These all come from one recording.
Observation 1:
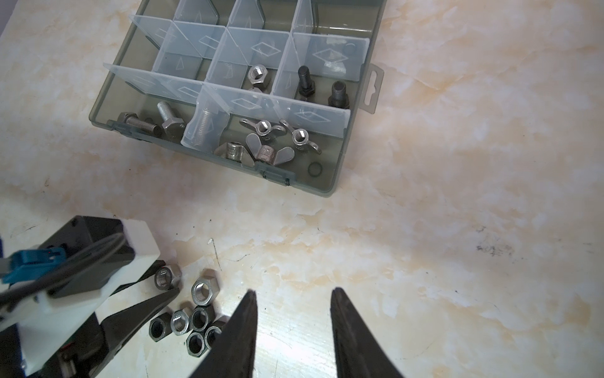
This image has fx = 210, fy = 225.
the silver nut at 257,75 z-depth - 10.3 inches
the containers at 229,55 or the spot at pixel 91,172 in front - the containers at 229,55
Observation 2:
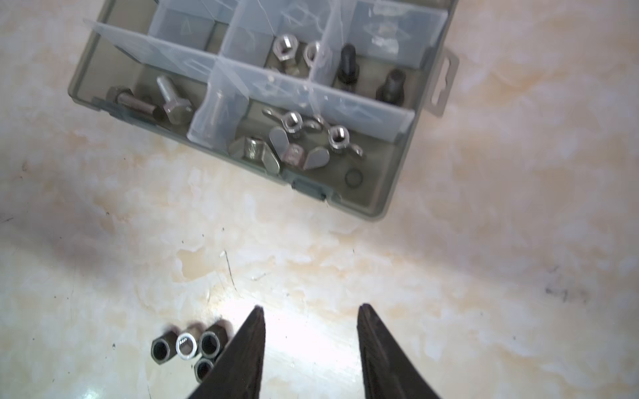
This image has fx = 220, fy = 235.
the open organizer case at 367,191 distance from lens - 7.5 inches
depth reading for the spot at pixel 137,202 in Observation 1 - 10.6 inches
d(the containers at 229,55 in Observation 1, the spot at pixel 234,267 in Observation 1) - 8.4 inches
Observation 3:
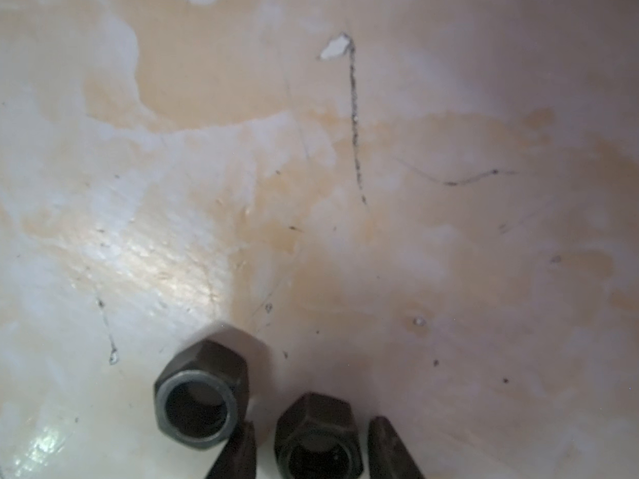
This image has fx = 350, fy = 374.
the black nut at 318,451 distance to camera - 3.7 inches
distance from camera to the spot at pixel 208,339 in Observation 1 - 8.1 inches
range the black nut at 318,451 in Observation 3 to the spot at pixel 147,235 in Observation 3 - 2.7 inches
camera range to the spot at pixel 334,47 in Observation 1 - 7.9 inches
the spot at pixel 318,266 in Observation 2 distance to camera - 7.7 inches
